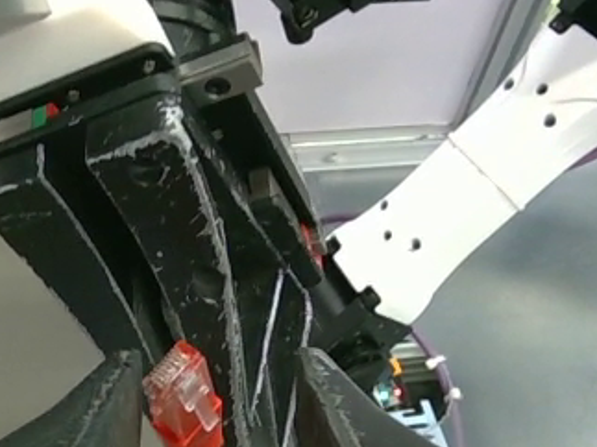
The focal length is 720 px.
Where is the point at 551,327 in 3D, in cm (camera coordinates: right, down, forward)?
(22.8, 9.6, 68.0)

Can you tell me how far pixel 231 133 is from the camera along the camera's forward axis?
0.19 metres

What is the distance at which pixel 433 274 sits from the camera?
459mm

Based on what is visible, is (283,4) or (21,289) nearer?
(283,4)

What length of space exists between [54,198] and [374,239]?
32.3 centimetres

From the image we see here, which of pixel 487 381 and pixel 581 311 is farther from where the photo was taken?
pixel 581 311

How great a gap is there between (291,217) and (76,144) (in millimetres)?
68

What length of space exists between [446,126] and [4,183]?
0.74 meters

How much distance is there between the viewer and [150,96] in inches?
6.12

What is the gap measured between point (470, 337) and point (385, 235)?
23.7 centimetres

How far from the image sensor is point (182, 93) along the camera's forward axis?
0.16m

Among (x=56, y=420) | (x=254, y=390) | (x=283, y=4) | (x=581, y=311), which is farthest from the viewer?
(x=581, y=311)

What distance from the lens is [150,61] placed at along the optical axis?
16.4 cm

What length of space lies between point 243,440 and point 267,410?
22mm

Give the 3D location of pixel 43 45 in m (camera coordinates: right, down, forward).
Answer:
(-0.056, -0.039, 0.155)

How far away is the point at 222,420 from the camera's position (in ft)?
0.59

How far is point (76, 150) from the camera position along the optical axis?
0.16 m

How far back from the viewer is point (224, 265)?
17.1cm

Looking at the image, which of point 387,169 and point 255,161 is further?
point 387,169

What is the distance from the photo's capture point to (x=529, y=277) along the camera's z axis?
71.9cm

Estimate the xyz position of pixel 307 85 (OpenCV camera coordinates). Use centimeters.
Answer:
(0.7, -14.3, 77.2)

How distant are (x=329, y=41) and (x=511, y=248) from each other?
10.71 inches

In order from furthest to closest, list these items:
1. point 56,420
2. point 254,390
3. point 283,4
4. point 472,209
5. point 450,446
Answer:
1. point 450,446
2. point 472,209
3. point 283,4
4. point 254,390
5. point 56,420
